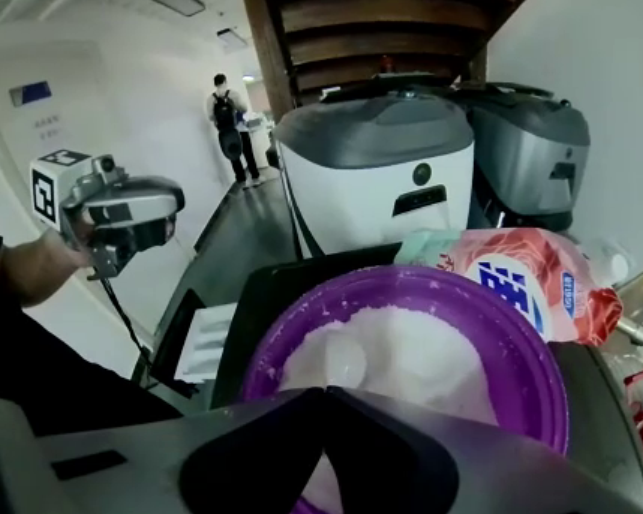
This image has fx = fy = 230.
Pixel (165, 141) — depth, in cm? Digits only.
190.9
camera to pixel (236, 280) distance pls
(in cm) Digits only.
176.9
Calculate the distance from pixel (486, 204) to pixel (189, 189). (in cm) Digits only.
269.5
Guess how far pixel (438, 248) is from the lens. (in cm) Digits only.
25.9
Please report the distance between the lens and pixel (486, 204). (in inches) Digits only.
30.8
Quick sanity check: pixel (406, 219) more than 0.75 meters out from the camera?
no
